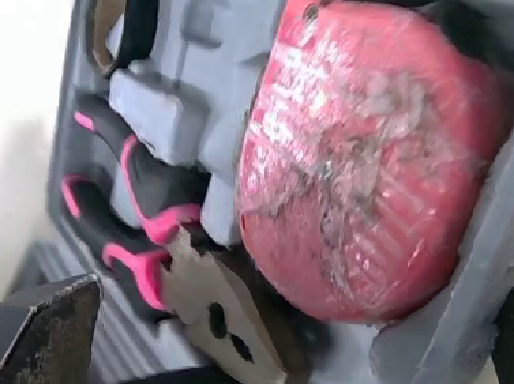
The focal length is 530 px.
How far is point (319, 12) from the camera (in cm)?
9.5
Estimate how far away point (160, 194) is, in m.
0.153
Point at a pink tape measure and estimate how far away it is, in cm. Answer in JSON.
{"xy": [368, 165], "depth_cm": 8.6}
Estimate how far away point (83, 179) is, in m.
0.212
